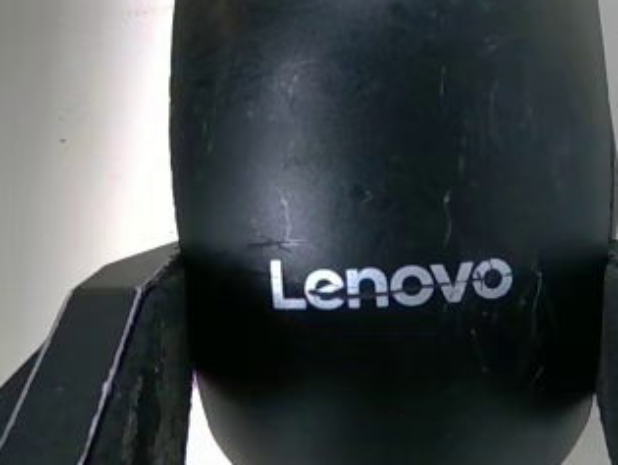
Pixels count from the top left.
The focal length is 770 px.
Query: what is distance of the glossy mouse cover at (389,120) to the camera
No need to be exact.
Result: 8 centimetres
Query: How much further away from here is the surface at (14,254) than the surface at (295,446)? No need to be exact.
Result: 4 centimetres
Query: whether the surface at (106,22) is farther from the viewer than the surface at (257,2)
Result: yes
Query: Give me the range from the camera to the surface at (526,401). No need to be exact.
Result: 8 centimetres
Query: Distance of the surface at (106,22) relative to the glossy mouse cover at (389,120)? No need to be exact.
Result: 7 centimetres
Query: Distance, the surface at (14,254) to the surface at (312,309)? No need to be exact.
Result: 6 centimetres
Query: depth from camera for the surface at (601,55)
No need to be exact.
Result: 10 centimetres
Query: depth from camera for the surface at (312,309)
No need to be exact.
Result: 8 centimetres
